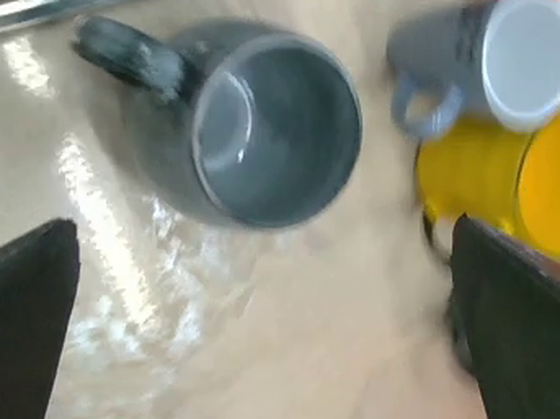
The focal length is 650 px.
If the dark grey mug slid steadily rightward across the picture while the curved handle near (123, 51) stayed put, would their side-to-side gap shrink at first? no
If the curved handle were pushed straight toward the dark grey mug, which way would it move from the camera's view, left or right? right
